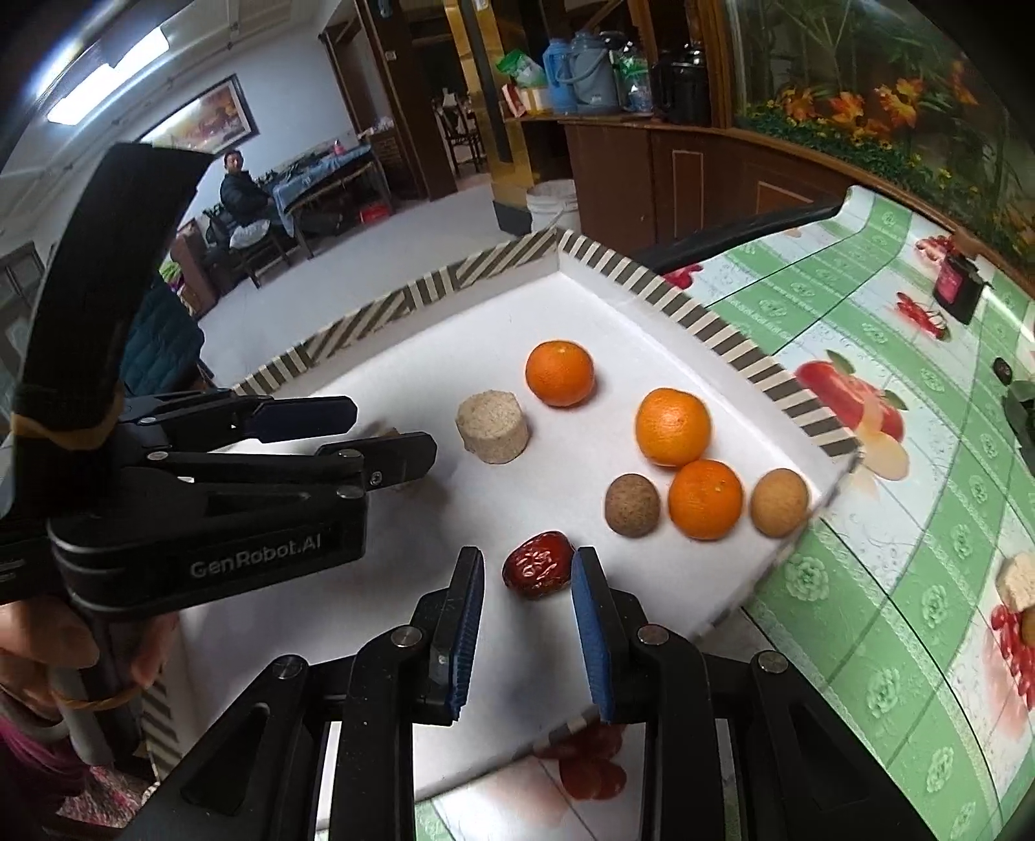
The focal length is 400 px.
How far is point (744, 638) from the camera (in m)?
0.124
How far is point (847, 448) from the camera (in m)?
0.126
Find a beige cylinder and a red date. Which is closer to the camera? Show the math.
Beige cylinder: pixel (493, 427), depth ≈ 16.9 cm
Red date: pixel (539, 573), depth ≈ 13.4 cm
Depths: 13.4 < 16.9
Answer: red date
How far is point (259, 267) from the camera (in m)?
2.848
